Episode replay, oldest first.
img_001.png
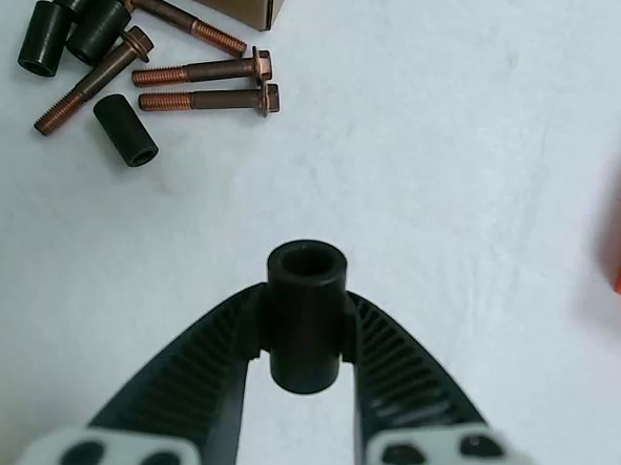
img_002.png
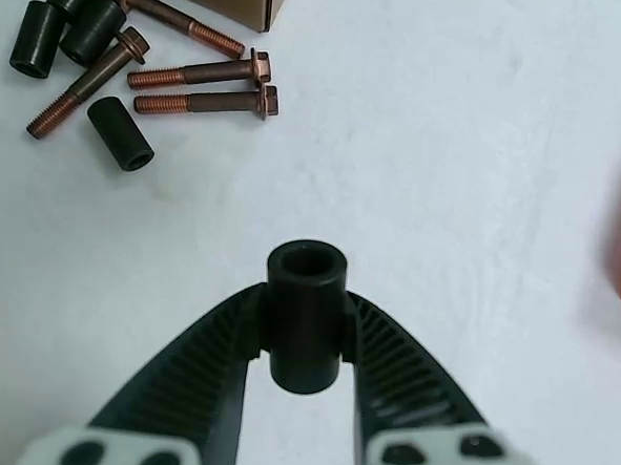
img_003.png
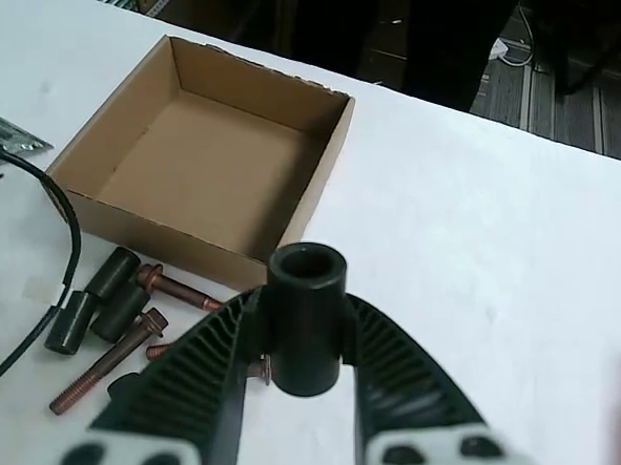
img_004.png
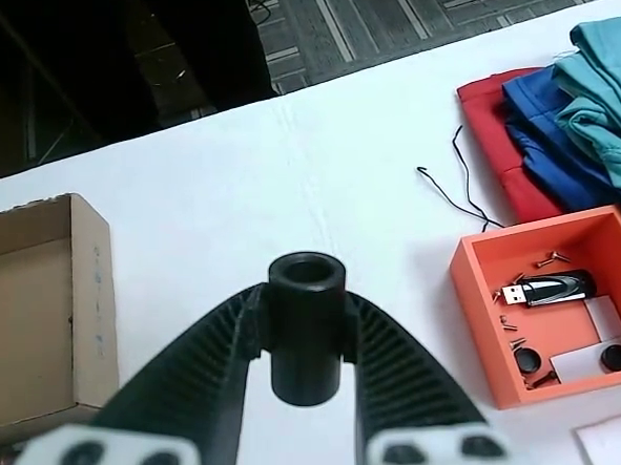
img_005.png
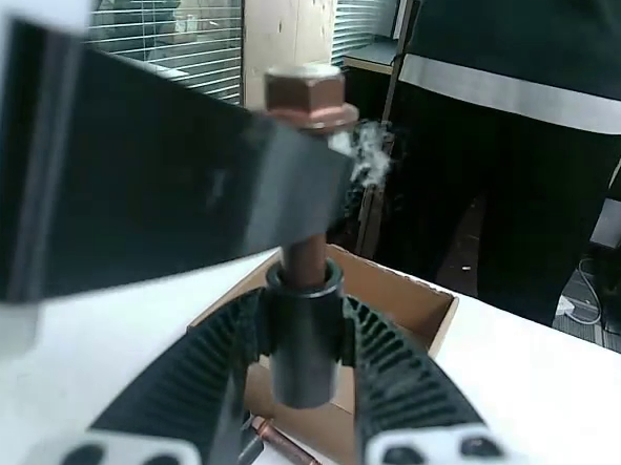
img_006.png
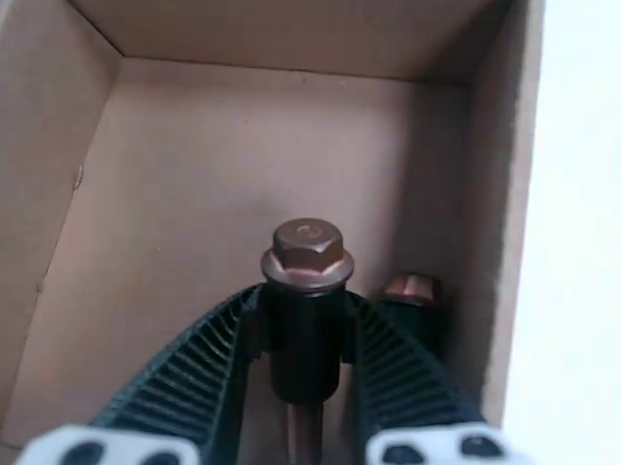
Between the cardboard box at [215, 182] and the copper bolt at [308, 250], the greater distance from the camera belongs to the cardboard box.
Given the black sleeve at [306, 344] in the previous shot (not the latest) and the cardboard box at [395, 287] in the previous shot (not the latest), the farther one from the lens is the cardboard box.
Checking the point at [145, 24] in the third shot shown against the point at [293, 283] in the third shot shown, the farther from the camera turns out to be the point at [145, 24] in the third shot shown.
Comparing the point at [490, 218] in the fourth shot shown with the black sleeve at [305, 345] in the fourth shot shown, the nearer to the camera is the black sleeve at [305, 345] in the fourth shot shown.
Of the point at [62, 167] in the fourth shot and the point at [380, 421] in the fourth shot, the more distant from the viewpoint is the point at [62, 167] in the fourth shot.
